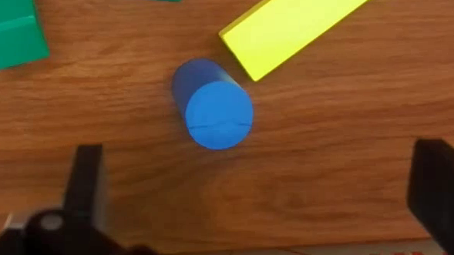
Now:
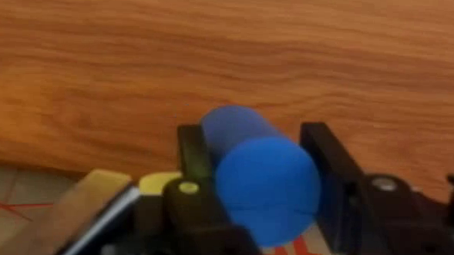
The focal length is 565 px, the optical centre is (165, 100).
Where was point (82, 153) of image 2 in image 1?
[297, 229]
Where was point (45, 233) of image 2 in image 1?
on the gripper
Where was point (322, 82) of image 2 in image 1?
out of view
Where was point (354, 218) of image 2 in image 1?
on the gripper
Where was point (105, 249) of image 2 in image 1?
on the gripper
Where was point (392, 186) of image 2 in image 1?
on the gripper
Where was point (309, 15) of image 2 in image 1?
out of view
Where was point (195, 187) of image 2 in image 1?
on the gripper
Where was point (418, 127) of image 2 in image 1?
out of view
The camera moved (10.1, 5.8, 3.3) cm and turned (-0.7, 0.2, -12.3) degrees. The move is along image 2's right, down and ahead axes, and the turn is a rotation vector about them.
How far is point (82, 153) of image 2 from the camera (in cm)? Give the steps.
Same point in image 1: (297, 229)
Lens distortion: small
Without the rotation = (297, 229) rotated by (0.7, -0.2, 12.3) degrees = (265, 247)
Parallax in x = 265 − 82 = 183 px
Pixels from centre = 265 − 165 = 100 px
Depth = (focal length × move right − pixels from centre × move ahead) ÷ parallax = (565 × 10.1 − 100 × 3.3) ÷ 183 = (5706.5 − 330) ÷ 183 = 5376.5 ÷ 183 = 29.4 cm
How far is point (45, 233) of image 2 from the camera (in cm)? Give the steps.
Same point in image 1: it moves with the camera, so can't triangulate
Depth by eye ≈ 10.7 cm
